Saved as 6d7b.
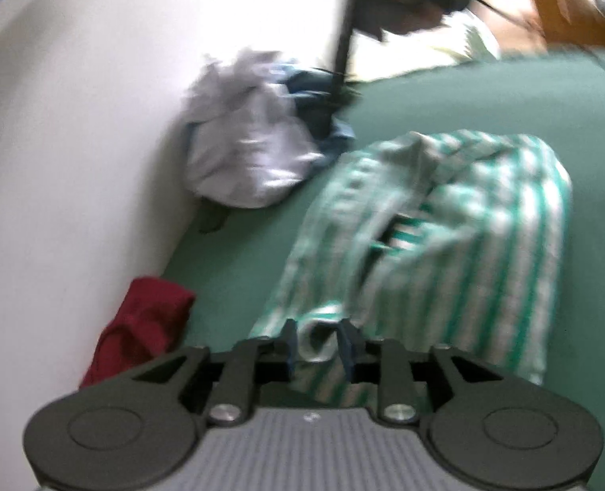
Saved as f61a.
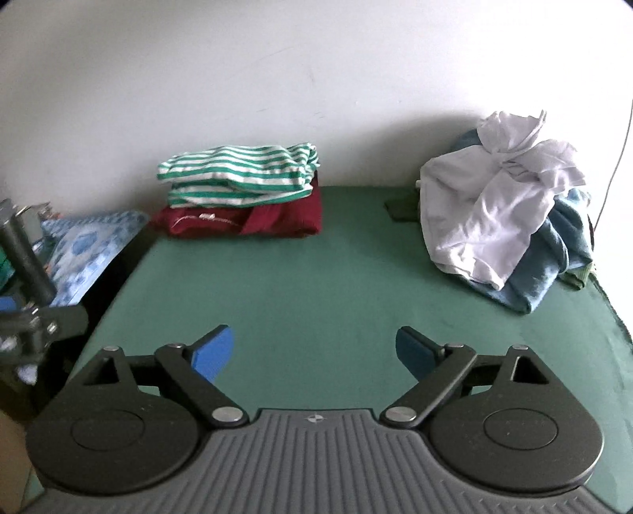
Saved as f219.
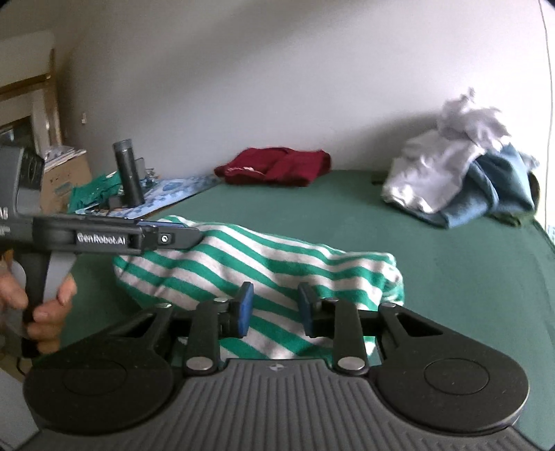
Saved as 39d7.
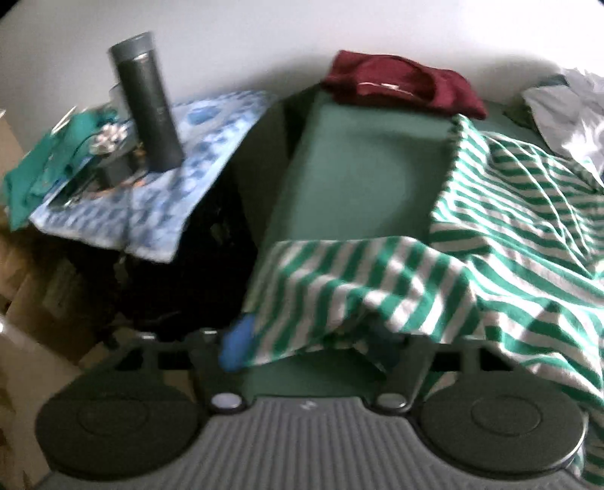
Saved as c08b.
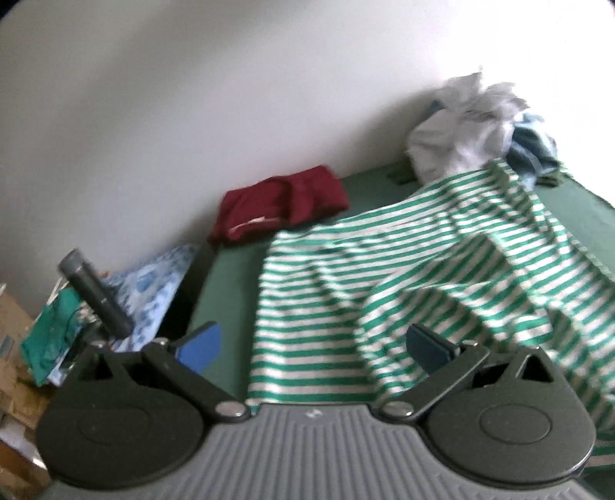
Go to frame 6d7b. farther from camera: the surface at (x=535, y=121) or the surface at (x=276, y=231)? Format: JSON {"estimate": "surface at (x=276, y=231)"}
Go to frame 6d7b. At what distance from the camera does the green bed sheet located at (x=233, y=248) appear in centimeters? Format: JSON {"estimate_cm": 44.7}
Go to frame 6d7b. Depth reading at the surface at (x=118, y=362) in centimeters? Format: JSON {"estimate_cm": 36.8}
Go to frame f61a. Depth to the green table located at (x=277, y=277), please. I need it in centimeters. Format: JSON {"estimate_cm": 39.4}
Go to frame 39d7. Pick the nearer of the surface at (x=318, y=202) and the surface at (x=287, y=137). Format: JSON {"estimate": "surface at (x=318, y=202)"}
